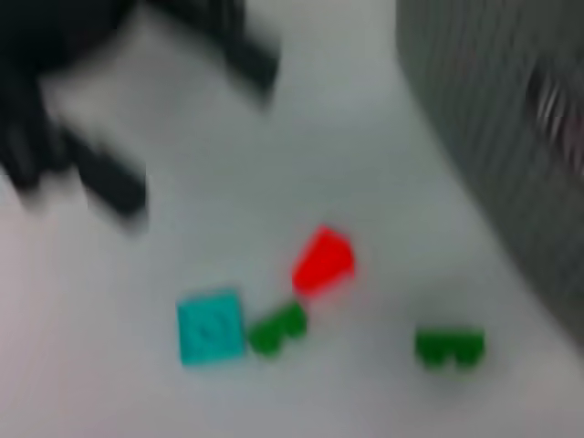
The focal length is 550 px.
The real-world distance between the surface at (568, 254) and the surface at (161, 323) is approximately 20.0cm.
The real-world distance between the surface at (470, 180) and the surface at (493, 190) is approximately 2.1cm.
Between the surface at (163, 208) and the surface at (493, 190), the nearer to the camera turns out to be the surface at (493, 190).
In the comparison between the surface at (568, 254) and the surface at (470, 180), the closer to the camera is the surface at (568, 254).
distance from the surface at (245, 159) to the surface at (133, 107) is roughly 8.4cm
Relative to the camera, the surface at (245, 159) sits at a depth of 32.9cm.
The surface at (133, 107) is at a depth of 35.2cm.
